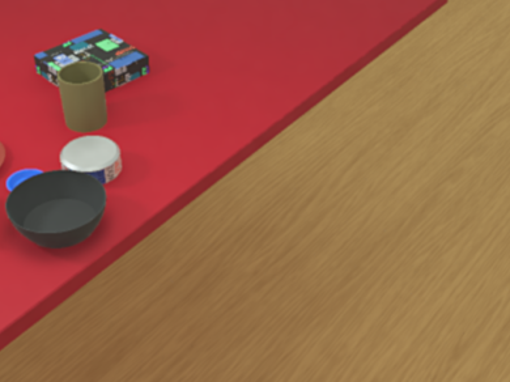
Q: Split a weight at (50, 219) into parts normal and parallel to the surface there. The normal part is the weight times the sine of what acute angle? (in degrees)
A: 90
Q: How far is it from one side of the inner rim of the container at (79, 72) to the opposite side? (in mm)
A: 63
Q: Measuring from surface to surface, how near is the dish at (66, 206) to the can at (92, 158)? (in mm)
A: 19
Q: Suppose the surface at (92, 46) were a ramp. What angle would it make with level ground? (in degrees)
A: 0
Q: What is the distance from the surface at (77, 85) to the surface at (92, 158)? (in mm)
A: 130
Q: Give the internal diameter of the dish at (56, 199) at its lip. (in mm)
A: 128
